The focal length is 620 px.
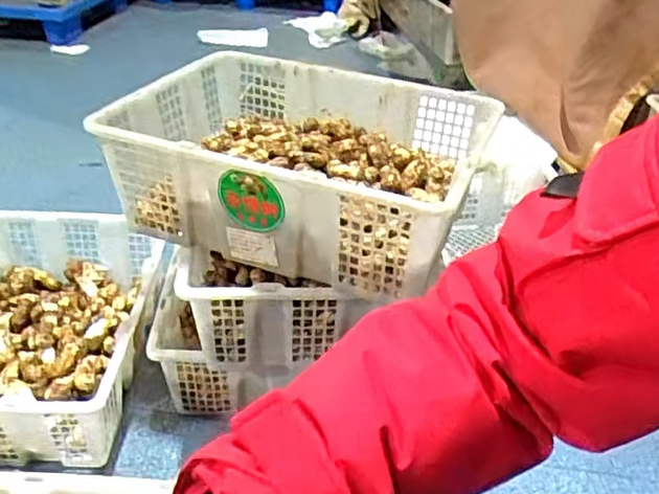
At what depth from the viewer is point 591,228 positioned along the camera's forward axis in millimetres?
303

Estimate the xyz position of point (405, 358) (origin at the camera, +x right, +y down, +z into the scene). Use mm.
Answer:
(43, 63, 350)

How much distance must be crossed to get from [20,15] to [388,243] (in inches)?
82.70

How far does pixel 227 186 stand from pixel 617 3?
1042 mm

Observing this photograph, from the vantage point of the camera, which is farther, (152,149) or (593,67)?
(593,67)

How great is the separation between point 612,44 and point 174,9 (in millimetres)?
1870

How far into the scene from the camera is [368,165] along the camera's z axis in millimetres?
851

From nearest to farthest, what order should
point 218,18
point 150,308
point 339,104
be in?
point 339,104 → point 150,308 → point 218,18

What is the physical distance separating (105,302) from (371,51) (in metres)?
1.59

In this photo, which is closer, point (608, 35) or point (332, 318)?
point (332, 318)

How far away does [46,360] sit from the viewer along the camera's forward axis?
976mm

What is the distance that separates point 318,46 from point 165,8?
2.548ft

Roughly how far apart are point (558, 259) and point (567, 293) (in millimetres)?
19

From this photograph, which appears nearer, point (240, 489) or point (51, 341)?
point (240, 489)

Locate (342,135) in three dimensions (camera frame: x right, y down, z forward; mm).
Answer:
(19, -164, 914)

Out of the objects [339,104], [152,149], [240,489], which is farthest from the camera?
[339,104]

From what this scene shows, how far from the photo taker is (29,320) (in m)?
1.04

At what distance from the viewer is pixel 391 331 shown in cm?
36.8

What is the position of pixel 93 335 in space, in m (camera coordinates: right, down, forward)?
(-0.390, 0.146, 1.026)

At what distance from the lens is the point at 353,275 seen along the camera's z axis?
0.73 meters

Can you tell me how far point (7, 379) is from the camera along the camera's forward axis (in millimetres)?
960

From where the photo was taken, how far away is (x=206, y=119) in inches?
39.04

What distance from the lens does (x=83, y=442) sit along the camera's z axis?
34.58 inches
